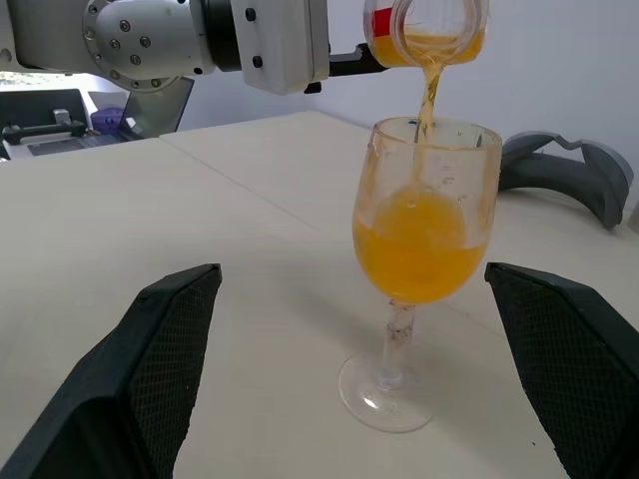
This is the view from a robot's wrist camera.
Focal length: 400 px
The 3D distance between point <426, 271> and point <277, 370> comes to 14 cm.
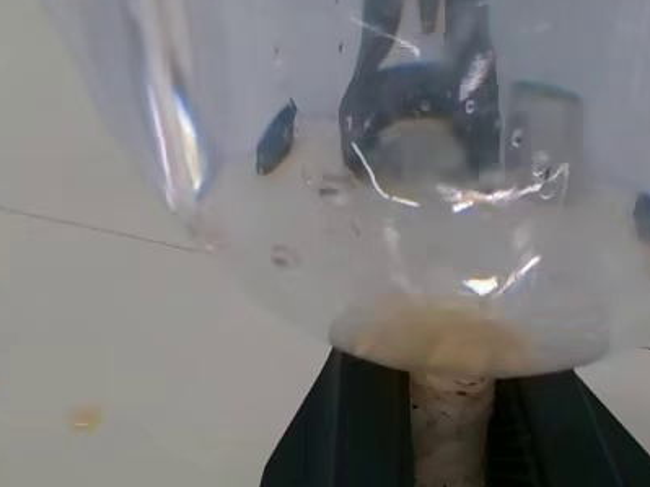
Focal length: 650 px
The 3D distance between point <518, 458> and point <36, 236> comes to 23 cm.
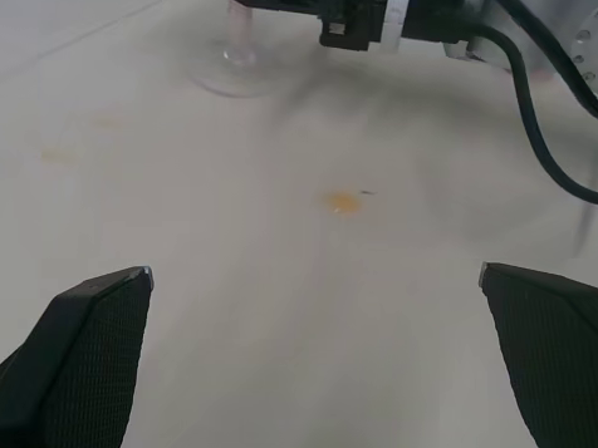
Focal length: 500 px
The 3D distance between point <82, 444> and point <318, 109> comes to 27 cm.
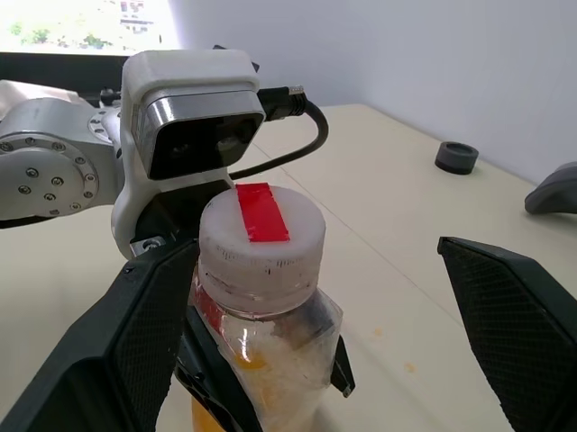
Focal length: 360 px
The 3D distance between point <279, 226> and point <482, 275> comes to 6 cm.
